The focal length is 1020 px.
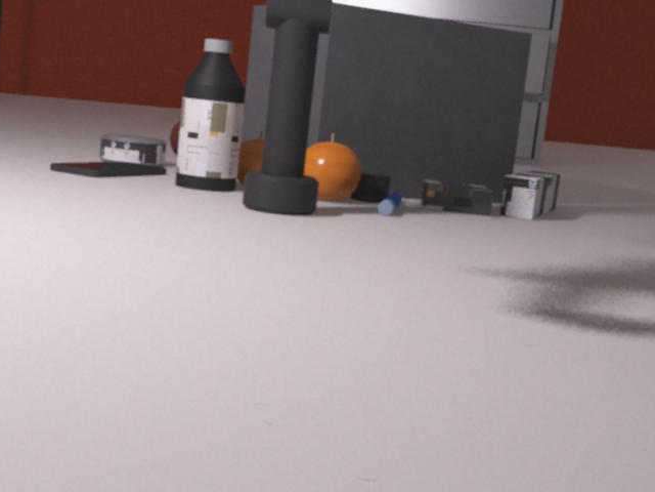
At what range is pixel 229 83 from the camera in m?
1.087

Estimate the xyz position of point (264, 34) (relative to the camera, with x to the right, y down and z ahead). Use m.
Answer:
(-0.081, -0.270, 1.304)

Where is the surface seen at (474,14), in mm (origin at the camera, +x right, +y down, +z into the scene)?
(349, -550, 2446)

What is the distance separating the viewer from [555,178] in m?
1.295

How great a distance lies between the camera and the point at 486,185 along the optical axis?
1.325 meters

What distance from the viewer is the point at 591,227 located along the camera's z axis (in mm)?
1166

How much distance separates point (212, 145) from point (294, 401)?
0.732 metres

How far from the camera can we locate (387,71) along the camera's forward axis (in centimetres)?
121.6

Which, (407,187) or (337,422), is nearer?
(337,422)

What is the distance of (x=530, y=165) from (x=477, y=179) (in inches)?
47.67

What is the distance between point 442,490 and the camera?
312 mm

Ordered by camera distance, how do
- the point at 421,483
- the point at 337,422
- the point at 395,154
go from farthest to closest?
the point at 395,154, the point at 337,422, the point at 421,483

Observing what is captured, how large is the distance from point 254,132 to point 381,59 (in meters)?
0.208

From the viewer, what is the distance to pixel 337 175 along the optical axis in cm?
109.6

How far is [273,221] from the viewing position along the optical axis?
90.1cm

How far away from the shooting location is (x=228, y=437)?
33.7 cm

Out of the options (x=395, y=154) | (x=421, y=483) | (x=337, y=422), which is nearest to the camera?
(x=421, y=483)

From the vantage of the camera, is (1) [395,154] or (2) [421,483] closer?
(2) [421,483]

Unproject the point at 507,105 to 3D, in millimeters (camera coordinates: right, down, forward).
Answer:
(230, -180, 1319)

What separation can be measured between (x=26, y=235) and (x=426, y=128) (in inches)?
26.58

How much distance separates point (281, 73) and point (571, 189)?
0.958 metres

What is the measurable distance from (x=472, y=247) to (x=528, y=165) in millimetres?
1659
